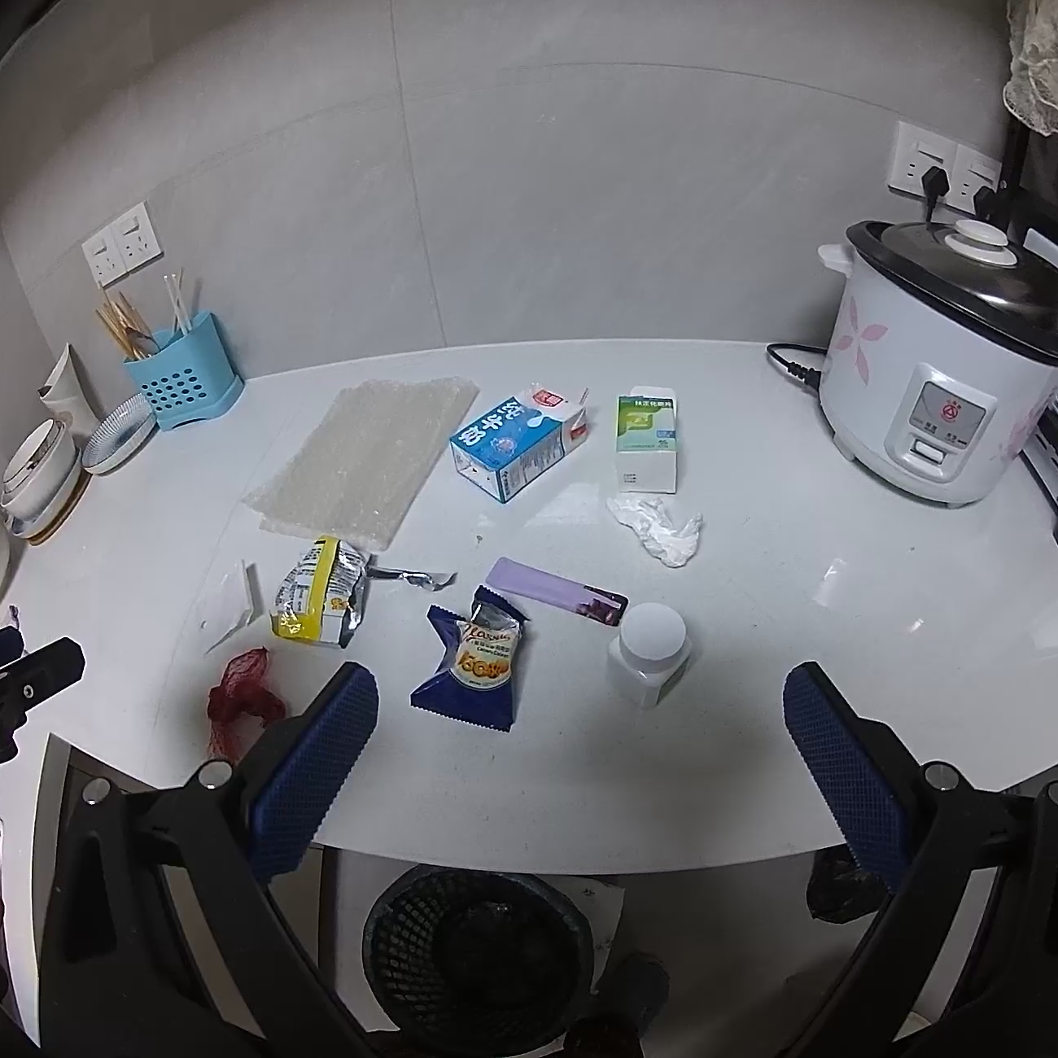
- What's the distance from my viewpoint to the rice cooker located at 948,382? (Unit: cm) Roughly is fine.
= 30
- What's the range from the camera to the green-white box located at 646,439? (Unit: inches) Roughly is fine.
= 16
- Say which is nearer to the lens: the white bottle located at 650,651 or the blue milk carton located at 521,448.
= white bottle
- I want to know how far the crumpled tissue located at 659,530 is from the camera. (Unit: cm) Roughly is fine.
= 39
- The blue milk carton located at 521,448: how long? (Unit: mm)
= 115
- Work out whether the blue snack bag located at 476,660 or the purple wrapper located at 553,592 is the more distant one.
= purple wrapper
